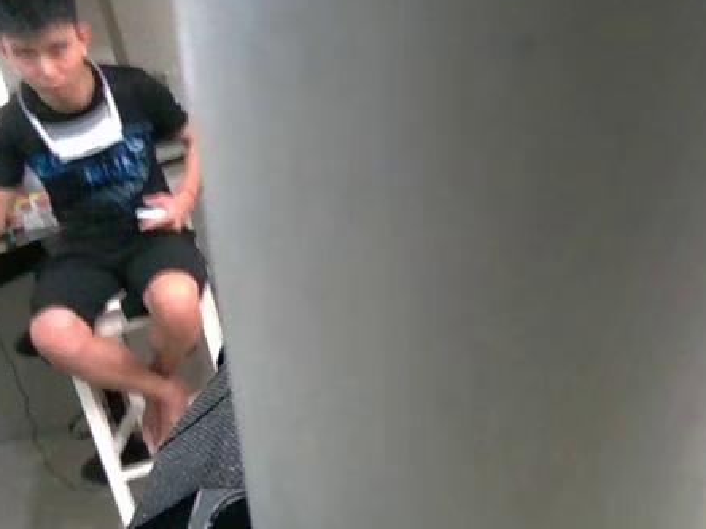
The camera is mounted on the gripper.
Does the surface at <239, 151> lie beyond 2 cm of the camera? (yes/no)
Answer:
yes
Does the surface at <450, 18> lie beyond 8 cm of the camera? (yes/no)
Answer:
no
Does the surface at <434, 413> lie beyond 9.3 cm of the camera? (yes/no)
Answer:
no
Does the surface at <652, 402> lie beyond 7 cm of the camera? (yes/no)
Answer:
no
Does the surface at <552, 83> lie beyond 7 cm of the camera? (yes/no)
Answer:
no
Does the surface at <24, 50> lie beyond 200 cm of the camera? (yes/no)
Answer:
no
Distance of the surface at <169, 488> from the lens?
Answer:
around 7.3 cm
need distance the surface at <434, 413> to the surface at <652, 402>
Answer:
around 1.6 cm
